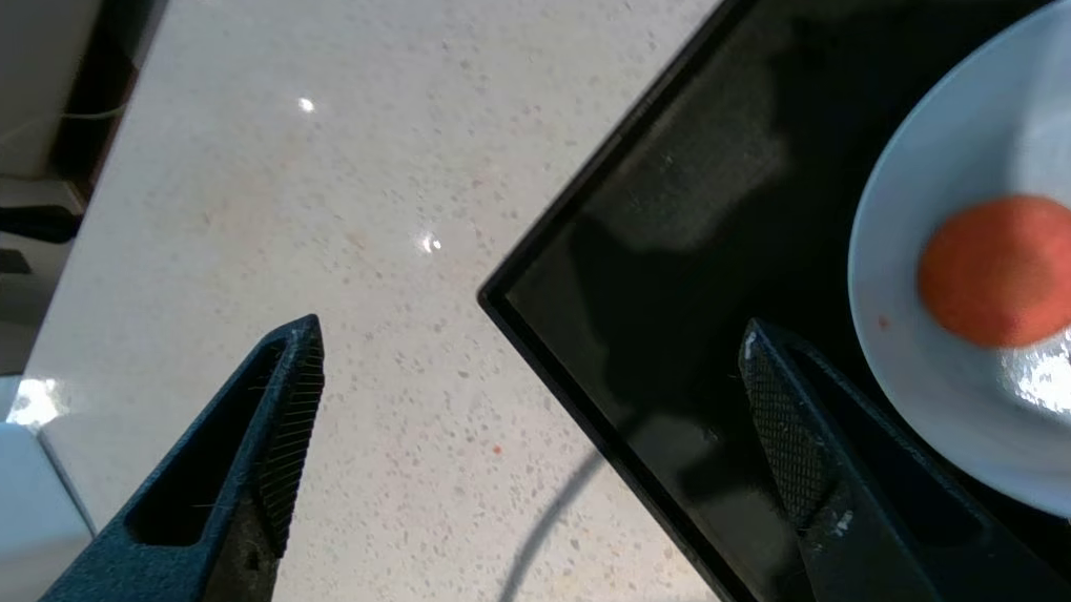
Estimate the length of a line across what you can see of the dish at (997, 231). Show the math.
Physical span ~ 10.9 cm
Edge pixels: (997, 36), (997, 490)
Apparent span = 490 - 36 = 454 px
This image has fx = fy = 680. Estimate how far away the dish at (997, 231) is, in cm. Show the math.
Depth = focal length * physical span / apparent span = 680 * 10.9 / 454 = 16.3 cm
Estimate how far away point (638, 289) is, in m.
0.263
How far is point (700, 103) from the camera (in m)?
0.250
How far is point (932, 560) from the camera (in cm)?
7.4
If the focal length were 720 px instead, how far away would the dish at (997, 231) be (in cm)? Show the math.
Depth = focal length * physical span / apparent span = 720 * 10.9 / 454 = 17.3 cm
